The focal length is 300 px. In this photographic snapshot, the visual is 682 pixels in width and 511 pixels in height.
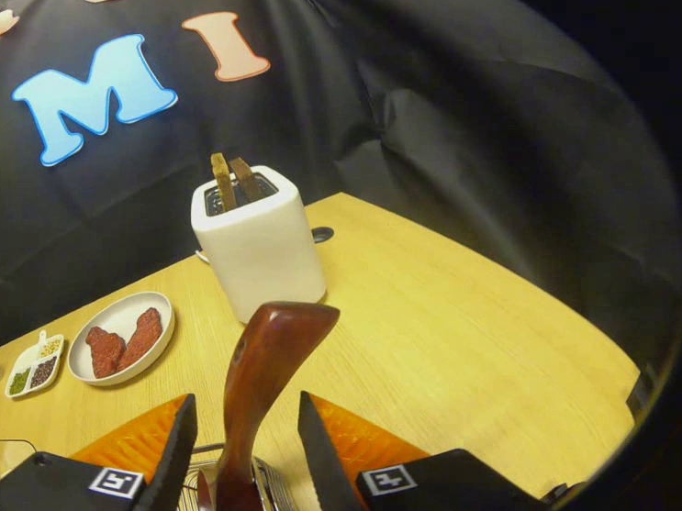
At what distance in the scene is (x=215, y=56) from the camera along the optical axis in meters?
0.536

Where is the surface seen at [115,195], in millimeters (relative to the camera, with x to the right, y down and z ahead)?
(-508, -175, 529)

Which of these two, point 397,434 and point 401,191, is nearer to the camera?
point 397,434

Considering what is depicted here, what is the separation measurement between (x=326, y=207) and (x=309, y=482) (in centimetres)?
56.1

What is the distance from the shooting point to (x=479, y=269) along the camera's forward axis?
0.369 m

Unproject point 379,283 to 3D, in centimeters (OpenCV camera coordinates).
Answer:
(5.1, 4.0, 38.3)

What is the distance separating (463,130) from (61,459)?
830mm

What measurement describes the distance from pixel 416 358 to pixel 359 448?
0.198 metres

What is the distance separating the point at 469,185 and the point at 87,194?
92.3 cm

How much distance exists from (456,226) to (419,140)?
258 mm

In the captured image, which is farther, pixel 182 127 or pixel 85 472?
pixel 182 127

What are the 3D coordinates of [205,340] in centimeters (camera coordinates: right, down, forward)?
(-17.0, 12.6, 33.7)

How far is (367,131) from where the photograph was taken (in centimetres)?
76.3

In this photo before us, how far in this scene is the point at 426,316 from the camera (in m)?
0.319

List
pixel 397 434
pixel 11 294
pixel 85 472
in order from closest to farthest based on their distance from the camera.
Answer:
pixel 85 472 < pixel 397 434 < pixel 11 294

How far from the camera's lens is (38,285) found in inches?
17.62

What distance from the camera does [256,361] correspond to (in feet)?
0.314

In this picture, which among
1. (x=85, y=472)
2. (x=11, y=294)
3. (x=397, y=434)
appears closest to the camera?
(x=85, y=472)

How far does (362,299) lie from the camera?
1.192 ft

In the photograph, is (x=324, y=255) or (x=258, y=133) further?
(x=258, y=133)

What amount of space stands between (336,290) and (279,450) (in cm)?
23.5

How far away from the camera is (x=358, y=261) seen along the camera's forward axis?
1.429ft

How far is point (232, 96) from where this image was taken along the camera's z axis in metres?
0.601
